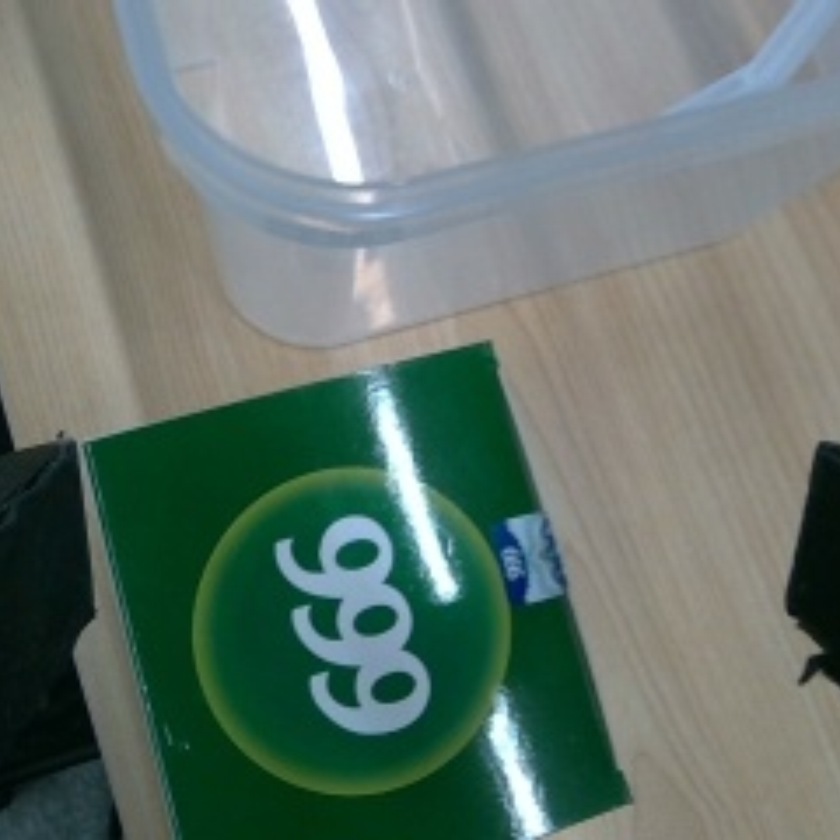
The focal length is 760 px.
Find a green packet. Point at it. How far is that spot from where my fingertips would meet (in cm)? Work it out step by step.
Where the fingertips would meet: pixel (429, 463), depth ≈ 11.2 cm
Green packet: pixel (362, 666), depth ≈ 12.8 cm
Ahead = object depth - fingertip depth = 12.8 - 11.2 = 1.6 cm
Right of the fingertips ≈ -1.0 cm
Down from the fingertips ≈ 3.5 cm
Straight-line distance = sqrt(ahead^2 + right^2 + down^2) = sqrt(1.6^2 + (-1.0)^2 + 3.5^2) = 4.0 cm
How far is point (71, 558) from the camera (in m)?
0.086
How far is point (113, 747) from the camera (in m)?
0.185
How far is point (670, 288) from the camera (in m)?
0.232
